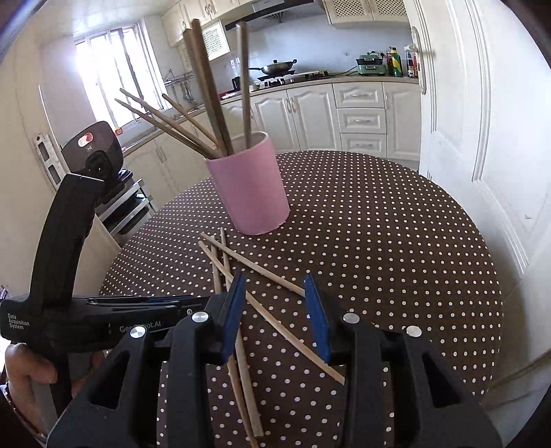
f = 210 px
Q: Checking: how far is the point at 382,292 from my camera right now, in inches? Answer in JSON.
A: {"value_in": 6.6}
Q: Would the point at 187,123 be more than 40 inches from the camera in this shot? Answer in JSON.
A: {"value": true}
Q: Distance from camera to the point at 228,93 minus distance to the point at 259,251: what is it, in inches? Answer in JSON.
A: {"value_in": 71.7}
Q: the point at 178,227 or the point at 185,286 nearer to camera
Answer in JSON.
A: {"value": "point at 185,286"}
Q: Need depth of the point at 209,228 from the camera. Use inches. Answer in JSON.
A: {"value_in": 12.0}
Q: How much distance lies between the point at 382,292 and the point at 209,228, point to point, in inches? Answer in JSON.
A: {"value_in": 9.5}
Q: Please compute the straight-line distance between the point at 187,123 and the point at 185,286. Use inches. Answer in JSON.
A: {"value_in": 72.8}
